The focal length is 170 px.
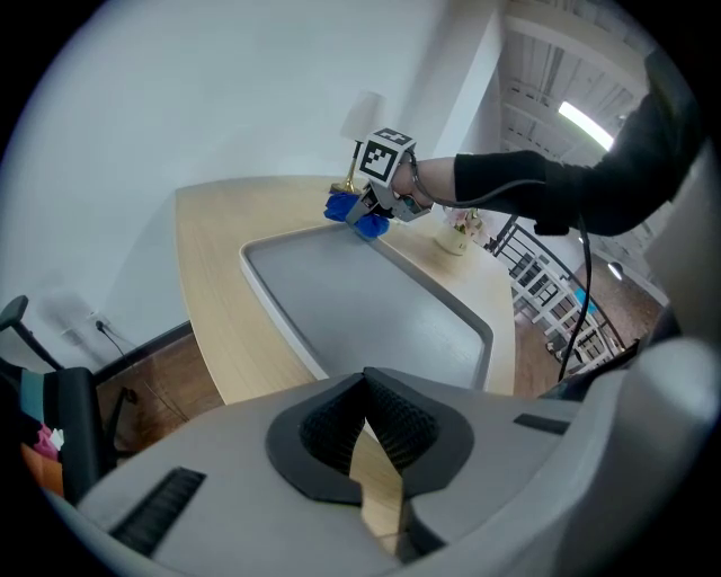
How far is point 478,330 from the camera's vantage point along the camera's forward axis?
268 mm

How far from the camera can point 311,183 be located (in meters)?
0.638

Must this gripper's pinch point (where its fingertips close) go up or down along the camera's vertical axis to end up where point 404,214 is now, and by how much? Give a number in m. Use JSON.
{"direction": "up", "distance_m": 0.186}

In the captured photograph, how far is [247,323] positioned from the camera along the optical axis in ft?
0.578

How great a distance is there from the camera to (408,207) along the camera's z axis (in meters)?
0.279

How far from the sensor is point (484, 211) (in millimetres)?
408

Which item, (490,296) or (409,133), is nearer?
(490,296)

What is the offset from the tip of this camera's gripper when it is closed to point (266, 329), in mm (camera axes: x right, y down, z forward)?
(-119, -4, 71)

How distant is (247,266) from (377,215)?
0.869 ft

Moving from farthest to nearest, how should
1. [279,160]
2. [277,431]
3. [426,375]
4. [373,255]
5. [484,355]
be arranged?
[279,160]
[373,255]
[484,355]
[426,375]
[277,431]

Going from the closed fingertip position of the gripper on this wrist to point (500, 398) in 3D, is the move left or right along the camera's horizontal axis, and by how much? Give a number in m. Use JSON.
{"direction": "right", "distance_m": 0.055}

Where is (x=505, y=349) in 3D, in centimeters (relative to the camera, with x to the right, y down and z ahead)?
(29.3, 12.9, 27.6)

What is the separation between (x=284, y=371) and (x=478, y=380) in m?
0.258

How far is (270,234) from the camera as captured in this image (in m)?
0.310

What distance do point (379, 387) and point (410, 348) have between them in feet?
0.450

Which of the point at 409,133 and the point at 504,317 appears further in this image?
the point at 409,133

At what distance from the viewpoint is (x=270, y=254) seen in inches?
9.85

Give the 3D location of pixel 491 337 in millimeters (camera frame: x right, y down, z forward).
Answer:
(231, 90, 254)

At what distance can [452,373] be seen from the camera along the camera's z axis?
0.657 ft

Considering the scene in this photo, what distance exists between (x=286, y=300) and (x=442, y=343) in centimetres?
22.6

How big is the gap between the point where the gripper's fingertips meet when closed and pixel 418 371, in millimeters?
113

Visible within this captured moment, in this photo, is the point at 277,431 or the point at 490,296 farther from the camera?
the point at 490,296

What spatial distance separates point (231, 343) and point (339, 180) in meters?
0.868

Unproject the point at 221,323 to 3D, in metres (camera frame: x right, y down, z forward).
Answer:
(-0.165, 0.043, 0.164)

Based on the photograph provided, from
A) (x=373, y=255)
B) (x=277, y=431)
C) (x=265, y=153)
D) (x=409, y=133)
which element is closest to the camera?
(x=277, y=431)

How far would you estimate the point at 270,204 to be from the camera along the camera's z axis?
0.405m

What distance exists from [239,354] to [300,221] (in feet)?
1.063
